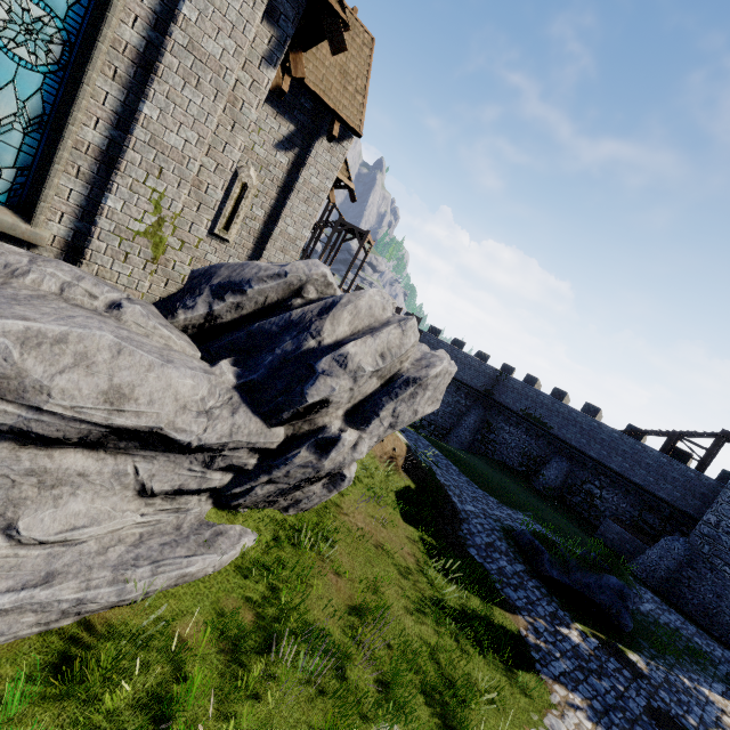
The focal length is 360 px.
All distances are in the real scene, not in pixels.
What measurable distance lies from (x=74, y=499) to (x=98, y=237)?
3.94 m

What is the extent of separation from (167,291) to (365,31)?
10167mm

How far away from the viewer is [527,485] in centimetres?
2747

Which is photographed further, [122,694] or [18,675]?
[122,694]

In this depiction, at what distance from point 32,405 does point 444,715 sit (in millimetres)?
8470

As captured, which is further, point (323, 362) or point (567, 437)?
point (567, 437)

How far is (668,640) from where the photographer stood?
14922mm

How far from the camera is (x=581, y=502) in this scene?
2694cm

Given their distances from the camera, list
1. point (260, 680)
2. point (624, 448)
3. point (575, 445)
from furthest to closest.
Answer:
1. point (575, 445)
2. point (624, 448)
3. point (260, 680)

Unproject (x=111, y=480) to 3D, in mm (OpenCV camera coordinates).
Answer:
(-3585, 1635, 5156)

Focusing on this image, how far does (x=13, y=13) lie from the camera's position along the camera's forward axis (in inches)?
187

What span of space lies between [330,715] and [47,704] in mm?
3592

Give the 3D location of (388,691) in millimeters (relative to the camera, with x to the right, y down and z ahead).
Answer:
(422, 5903, 6594)

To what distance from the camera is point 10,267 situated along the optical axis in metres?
4.86

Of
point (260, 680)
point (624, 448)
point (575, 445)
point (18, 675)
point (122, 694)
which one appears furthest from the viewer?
point (575, 445)

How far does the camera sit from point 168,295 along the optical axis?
6.84m

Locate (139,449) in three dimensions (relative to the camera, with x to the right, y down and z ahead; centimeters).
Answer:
(-322, 121, 521)

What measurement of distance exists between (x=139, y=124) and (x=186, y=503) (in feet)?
20.3

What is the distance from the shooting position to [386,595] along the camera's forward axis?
28.2 feet

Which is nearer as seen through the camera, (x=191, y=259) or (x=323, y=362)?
(x=323, y=362)

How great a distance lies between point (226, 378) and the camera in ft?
20.8

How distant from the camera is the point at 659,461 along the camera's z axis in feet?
78.7

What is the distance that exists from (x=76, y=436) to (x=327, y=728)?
5.57 meters
